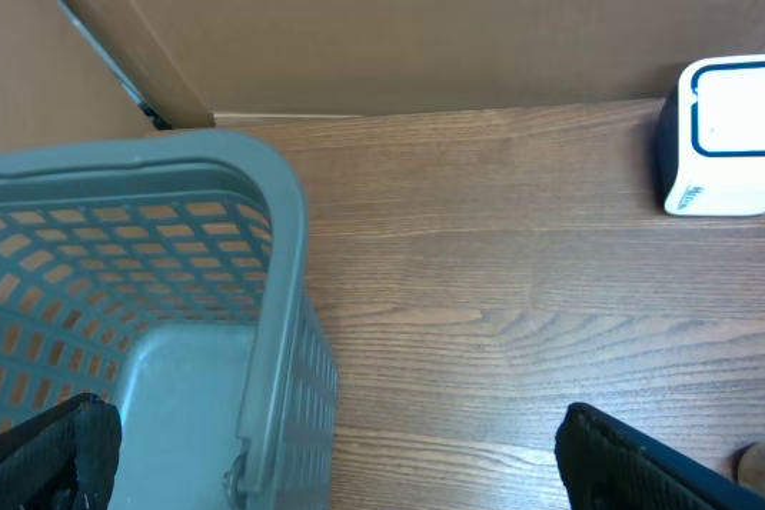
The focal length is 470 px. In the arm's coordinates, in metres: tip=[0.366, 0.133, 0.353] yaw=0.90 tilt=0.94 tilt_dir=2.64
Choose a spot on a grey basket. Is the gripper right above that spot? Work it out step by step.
Grey basket: at (89, 269)
Spot straight below the gripper: (422, 476)
Gap right in the image ≈ -0.252 m
Gap up in the image ≈ 0.151 m
Image right, in the arm's axes = (cos(yaw), sin(yaw)) = (cos(0.90), sin(0.90)) = (0.622, 0.783)
Image up, in the arm's axes = (-sin(yaw), cos(yaw)) = (-0.783, 0.622)
Move = gap right · image right + gap up · image up = -0.252 · (0.622, 0.783) + 0.151 · (-0.783, 0.622) = (-0.275, -0.103) m
New position = tip + move = (0.366, 0.133) + (-0.275, -0.103) = (0.091, 0.030) m
Length of the move = √((-0.275)² + (-0.103)²) = 0.294 m
Lined up (within 0.02 m)? 0.294 ≥ 0.02, so no
